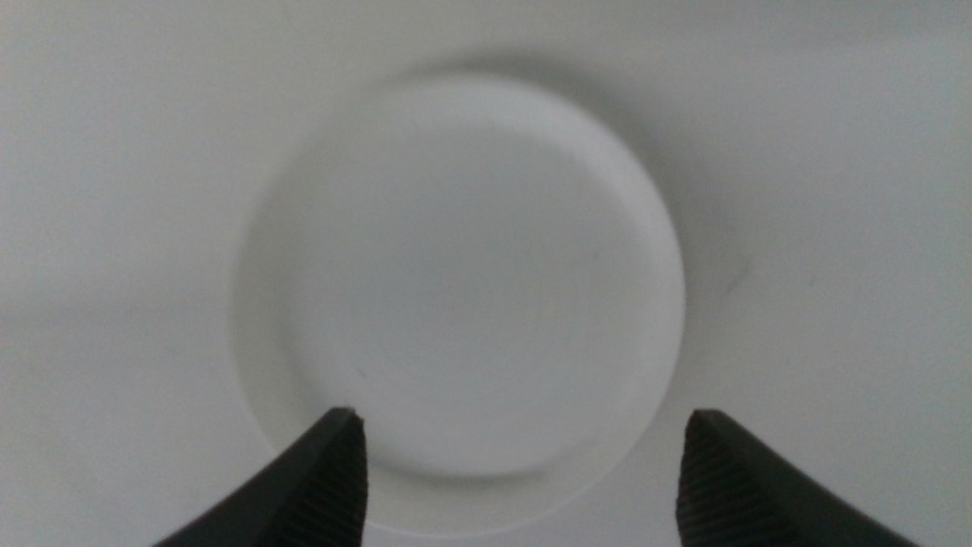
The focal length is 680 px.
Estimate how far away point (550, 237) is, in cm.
28.2
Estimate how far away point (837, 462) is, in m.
0.257
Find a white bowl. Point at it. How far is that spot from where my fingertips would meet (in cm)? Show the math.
Where the fingertips would meet: at (518, 462), depth ≈ 11.9 cm
White bowl: at (457, 297), depth ≈ 28.6 cm
Forward = object depth - fingertip depth = 28.6 - 11.9 = 16.7 cm
Right of the fingertips ≈ -1.5 cm
Down from the fingertips ≈ -2.4 cm
Total distance = √(forward² + right² + down²) = √(16.7² + (-1.5)² + (-2.4)²) = 16.9 cm
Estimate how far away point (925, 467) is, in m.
0.252
